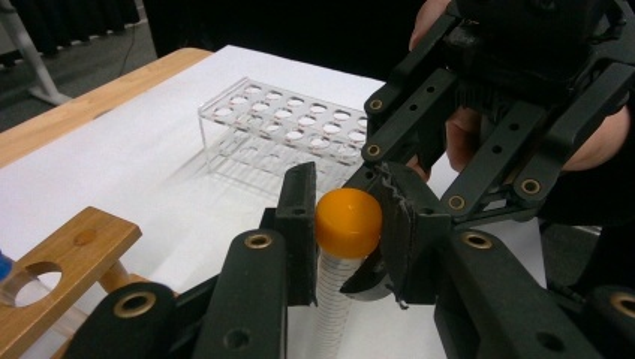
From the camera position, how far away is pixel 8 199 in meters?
0.29

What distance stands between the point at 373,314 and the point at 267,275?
197 mm

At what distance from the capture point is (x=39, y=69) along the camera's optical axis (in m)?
1.39

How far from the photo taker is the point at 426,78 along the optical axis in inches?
5.86

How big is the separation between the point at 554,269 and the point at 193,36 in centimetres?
162.9

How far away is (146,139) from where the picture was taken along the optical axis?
0.37 m

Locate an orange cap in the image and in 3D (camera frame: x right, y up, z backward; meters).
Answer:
[348, 223], at (0.009, -0.013, -0.096)

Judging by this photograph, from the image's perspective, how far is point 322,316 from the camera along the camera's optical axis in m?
0.13

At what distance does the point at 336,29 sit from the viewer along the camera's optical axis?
97.6 cm

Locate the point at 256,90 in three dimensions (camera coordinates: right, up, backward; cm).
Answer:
(-6.1, 9.0, -32.8)

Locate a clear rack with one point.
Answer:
(276,126)

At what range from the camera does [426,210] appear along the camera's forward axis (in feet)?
0.24

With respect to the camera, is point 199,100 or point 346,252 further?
point 199,100

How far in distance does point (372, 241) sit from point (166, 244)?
22.2 centimetres

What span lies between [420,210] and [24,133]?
496 mm

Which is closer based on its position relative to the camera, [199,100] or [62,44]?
[199,100]

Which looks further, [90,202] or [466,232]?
[90,202]

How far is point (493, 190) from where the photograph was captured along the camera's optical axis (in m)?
0.11

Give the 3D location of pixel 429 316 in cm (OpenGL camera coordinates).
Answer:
(8.1, -9.9, -23.5)
